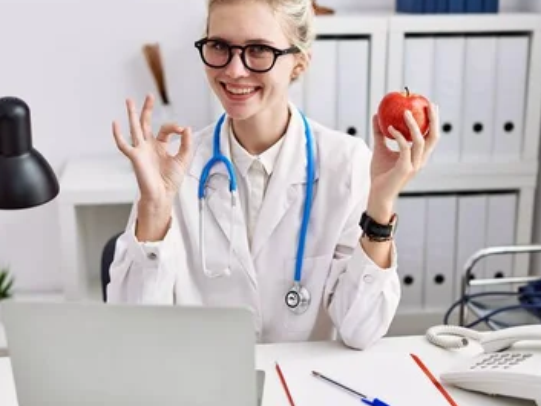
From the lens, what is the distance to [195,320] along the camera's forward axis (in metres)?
1.07

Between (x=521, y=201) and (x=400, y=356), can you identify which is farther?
(x=521, y=201)

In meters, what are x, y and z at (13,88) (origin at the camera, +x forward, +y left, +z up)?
(2.57, 0.79, 0.35)

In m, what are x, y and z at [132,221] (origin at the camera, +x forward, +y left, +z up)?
(1.51, 0.25, -0.03)

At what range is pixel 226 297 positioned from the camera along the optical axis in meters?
1.66

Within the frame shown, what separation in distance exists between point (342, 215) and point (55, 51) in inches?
51.6

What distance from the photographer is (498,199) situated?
2.57 metres

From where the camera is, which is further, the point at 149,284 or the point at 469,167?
the point at 469,167

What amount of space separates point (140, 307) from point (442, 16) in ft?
5.40

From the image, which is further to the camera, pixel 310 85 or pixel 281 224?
pixel 310 85

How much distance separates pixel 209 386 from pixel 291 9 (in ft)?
2.59

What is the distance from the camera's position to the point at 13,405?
1.26m

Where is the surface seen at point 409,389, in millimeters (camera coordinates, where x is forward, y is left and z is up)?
(1289, -212, -284)

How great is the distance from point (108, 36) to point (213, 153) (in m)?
1.06

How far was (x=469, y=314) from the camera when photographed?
8.05 ft

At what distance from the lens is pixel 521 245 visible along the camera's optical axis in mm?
2386

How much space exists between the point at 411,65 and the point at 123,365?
5.22 ft

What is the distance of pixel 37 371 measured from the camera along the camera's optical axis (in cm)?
111

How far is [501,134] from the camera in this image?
2526 mm

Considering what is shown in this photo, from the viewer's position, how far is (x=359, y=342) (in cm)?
144

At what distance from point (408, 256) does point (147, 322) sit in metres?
1.61
